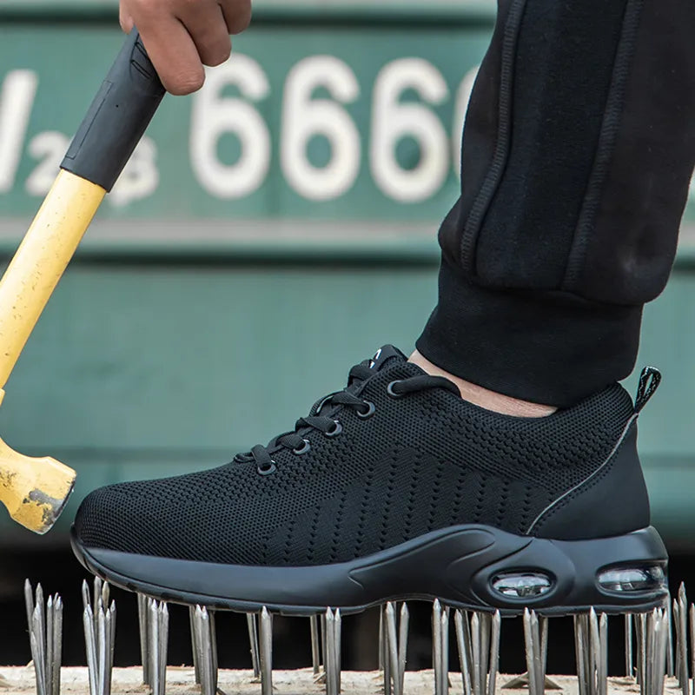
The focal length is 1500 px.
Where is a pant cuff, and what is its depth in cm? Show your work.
Location: (530, 340)
Edges: (426, 327), (636, 356)
Span in pixels = sqrt((636 - 426)**2 + (356 - 327)**2) = 212 px
Real span ~ 10.4 cm
Depth = focal length * real span / span in pixels = 1500 * 10.4 / 212 = 73.6 cm
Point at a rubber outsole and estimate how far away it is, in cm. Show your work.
Location: (406, 577)
Edges: (93, 572), (666, 564)
Span in pixels = sqrt((666 - 93)**2 + (572 - 564)**2) = 573 px
Real span ~ 28.2 cm
Depth = focal length * real span / span in pixels = 1500 * 28.2 / 573 = 73.8 cm
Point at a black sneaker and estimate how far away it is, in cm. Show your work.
Location: (398, 511)
Edges: (72, 532), (645, 493)
Span in pixels = sqrt((645 - 72)**2 + (532 - 493)**2) = 574 px
Real span ~ 28.5 cm
Depth = focal length * real span / span in pixels = 1500 * 28.5 / 574 = 74.5 cm
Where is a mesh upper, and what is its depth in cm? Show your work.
Location: (367, 484)
Edges: (80, 536), (623, 427)
Span in pixels = sqrt((623 - 80)**2 + (536 - 427)**2) = 554 px
Real span ~ 27.6 cm
Depth = focal length * real span / span in pixels = 1500 * 27.6 / 554 = 74.7 cm
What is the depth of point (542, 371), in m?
0.739
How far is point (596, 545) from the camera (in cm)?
74.4
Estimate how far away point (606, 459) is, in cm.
75.2
